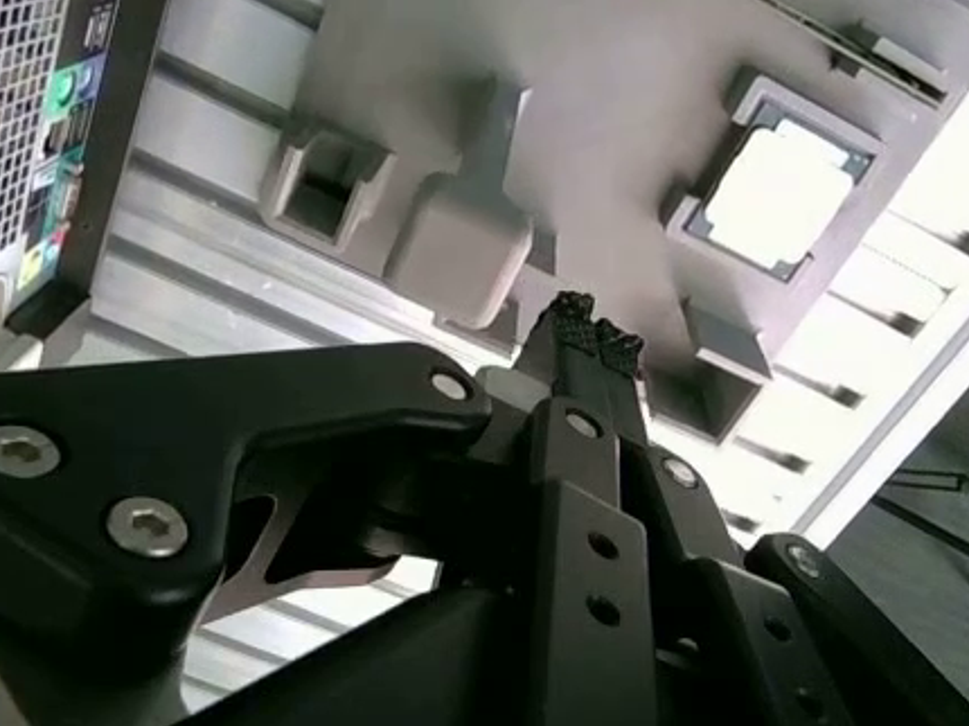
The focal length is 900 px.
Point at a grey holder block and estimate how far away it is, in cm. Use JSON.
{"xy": [323, 188], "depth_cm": 33.3}
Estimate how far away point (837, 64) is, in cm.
31.2
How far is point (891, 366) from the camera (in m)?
0.38
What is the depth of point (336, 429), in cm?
9.7
